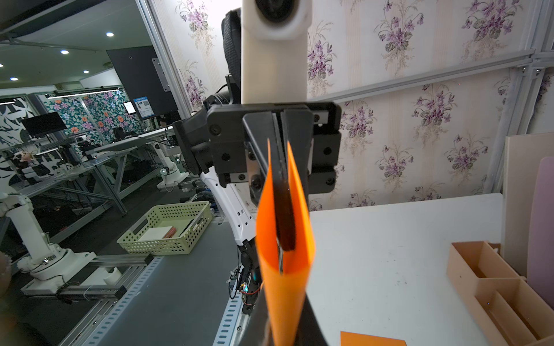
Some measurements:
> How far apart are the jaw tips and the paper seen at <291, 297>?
Roughly 43 mm.
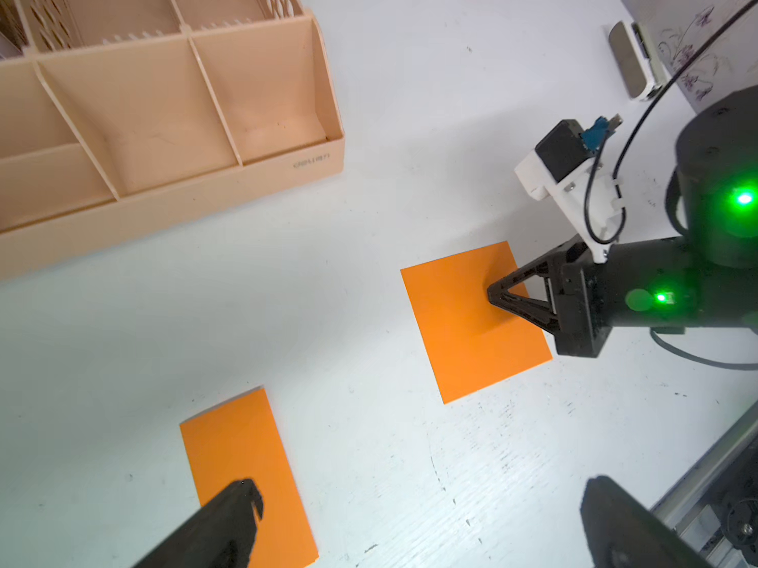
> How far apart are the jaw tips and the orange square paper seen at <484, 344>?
Roughly 228 mm.
